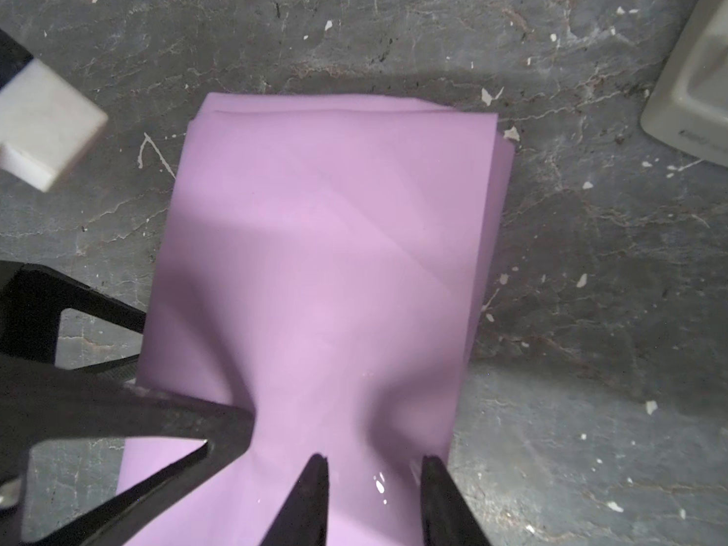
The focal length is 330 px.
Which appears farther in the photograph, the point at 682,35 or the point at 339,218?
the point at 682,35

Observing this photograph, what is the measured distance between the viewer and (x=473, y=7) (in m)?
0.188

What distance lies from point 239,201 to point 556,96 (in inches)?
6.54

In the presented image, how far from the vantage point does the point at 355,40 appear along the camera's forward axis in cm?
20.9

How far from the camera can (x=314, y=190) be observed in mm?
120

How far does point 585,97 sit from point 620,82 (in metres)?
0.016

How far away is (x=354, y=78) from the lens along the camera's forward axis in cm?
20.7

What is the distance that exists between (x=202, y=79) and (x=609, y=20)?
252 mm

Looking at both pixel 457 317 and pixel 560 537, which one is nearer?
pixel 457 317

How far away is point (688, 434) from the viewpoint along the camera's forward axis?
14.3 centimetres

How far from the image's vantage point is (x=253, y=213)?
0.128m

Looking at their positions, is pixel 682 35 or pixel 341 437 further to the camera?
pixel 682 35

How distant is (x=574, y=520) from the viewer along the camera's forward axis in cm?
15.3

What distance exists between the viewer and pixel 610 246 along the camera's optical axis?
0.519 feet

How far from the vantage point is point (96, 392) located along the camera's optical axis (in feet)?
0.303

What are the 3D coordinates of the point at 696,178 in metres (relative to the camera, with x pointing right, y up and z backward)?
(0.156, 0.041, -0.150)

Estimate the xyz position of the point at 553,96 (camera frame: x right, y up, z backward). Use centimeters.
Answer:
(10.0, 8.7, -17.1)

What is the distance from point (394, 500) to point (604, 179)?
0.167 metres

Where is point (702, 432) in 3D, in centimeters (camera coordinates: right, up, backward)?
(15.3, -6.7, -14.2)

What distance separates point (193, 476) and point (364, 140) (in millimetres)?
123

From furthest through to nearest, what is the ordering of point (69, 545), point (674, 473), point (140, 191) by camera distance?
point (140, 191) → point (674, 473) → point (69, 545)

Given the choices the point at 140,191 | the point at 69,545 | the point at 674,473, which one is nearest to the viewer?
the point at 69,545

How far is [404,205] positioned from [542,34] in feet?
0.473
